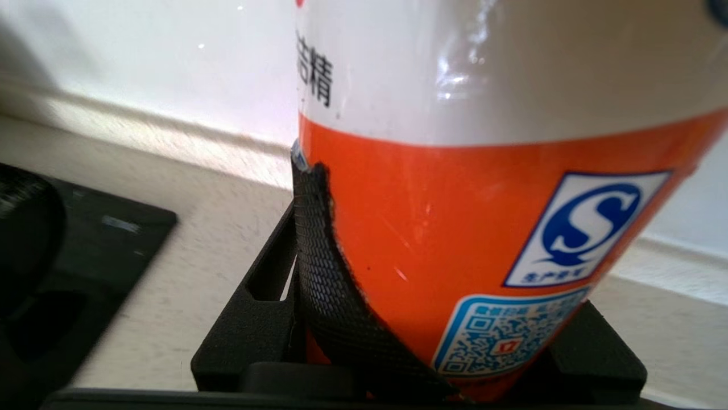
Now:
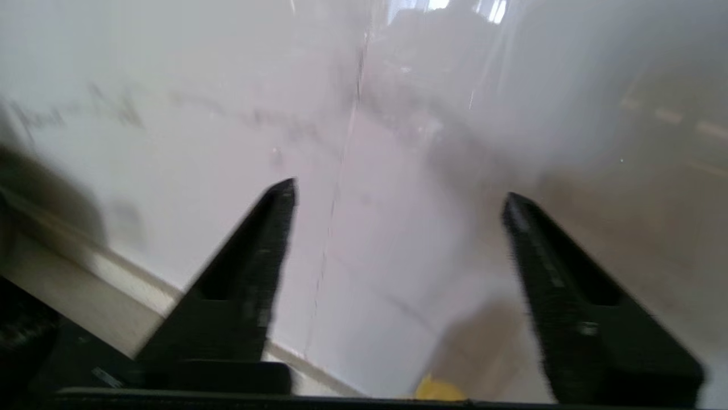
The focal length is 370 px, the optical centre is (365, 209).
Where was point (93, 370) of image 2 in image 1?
[103, 219]
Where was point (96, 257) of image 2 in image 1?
[52, 104]
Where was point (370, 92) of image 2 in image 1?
out of view
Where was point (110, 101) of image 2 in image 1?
out of view
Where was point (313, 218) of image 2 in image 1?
out of view
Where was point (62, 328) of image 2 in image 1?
[51, 187]
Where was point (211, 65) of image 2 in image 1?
out of view
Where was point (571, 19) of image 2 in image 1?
out of view
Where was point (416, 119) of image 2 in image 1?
out of view
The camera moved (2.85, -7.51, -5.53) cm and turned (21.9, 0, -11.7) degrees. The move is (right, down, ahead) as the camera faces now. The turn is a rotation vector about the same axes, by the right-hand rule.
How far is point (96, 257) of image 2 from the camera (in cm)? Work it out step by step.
Same point in image 1: (52, 104)
Lens distortion: small
Corrected for the turn = (52, 104) rotated by (-21.9, 0, 11.7) degrees = (83, 190)
Shift in y = 190 − 257 = -67 px
Pixels from centre = 190 − 209 = -19 px
Depth = (focal length × move down − pixels from centre × move ahead) ÷ shift = (370 × (-7.51) − (-19) × (-5.53)) ÷ (-67) = (-2778.7 − 105.07) ÷ (-67) = -2883.77 ÷ (-67) = 43.0 cm
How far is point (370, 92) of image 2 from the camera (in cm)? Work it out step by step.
Same point in image 1: out of view, so can't triangulate
Estimated depth ≈ 22.4 cm
